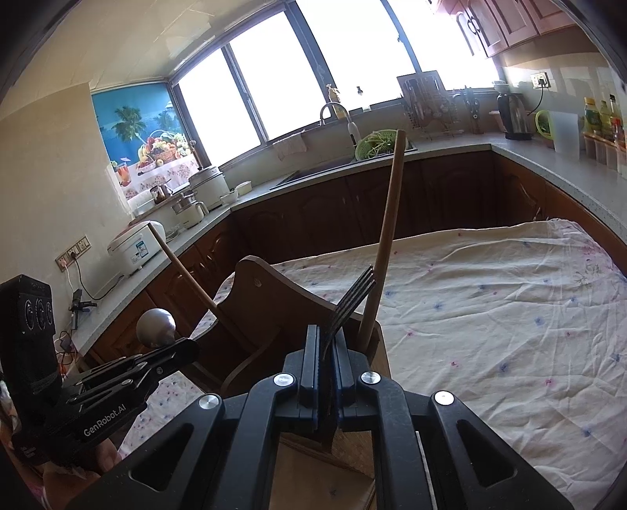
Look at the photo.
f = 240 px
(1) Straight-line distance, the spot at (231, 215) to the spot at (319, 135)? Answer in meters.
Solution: ~0.789 meters
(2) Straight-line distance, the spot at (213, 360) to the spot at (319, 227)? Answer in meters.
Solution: ~1.127 meters
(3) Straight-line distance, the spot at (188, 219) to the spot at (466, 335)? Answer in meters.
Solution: ~1.508 meters
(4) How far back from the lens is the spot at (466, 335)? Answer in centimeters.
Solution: ~23.2 centimeters
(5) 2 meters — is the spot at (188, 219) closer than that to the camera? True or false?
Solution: True
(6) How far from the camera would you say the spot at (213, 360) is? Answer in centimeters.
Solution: ~18.0 centimeters
